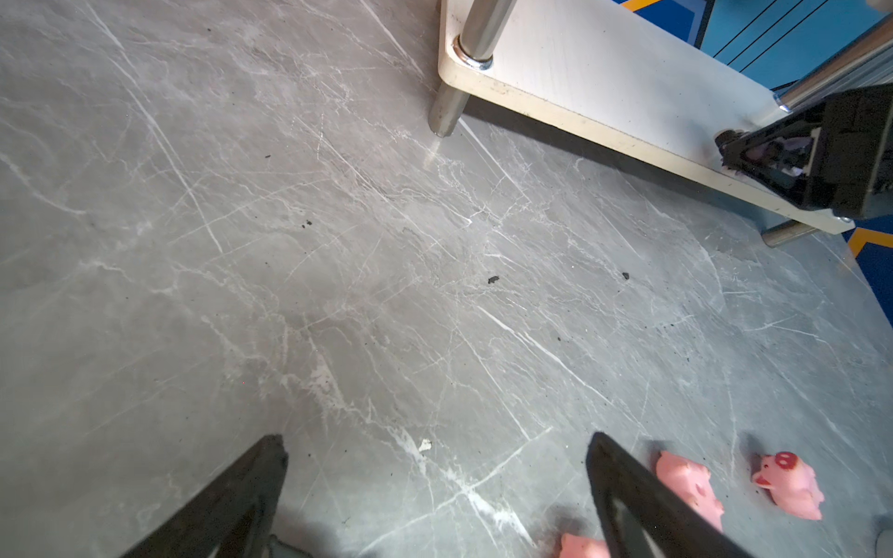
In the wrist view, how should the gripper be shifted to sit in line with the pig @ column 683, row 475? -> Right: 16.8 cm; down: 11.9 cm.
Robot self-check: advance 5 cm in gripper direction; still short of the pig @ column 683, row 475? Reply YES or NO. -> YES.
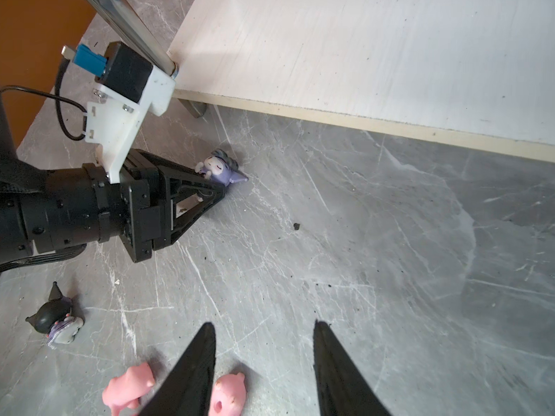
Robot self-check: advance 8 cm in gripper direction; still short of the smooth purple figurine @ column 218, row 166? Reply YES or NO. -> YES.
